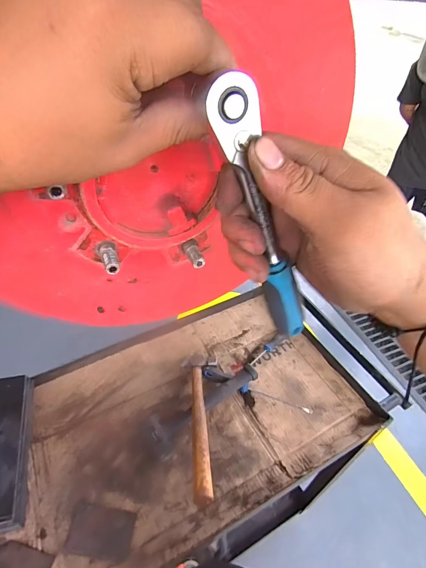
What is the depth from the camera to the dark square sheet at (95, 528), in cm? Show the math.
Opposite edges: (69, 526), (132, 539)
True size parallel to the image plane ≈ 11.3 cm
Size in the image = √((132 − 69)² + (539 − 526)²) = 64 px
Focal length ≈ 340 px
Depth = focal length × true size / size in the image = 340 × 11.3 / 64 = 60.0 cm
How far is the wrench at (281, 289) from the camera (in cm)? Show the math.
Opposite edges: (226, 72), (279, 334)
True size parallel to the image plane ≈ 16.1 cm
Size in the image = √((279 − 226)² + (334 − 72)²) = 267 px
Depth = focal length × true size / size in the image = 340 × 16.1 / 267 = 20.5 cm
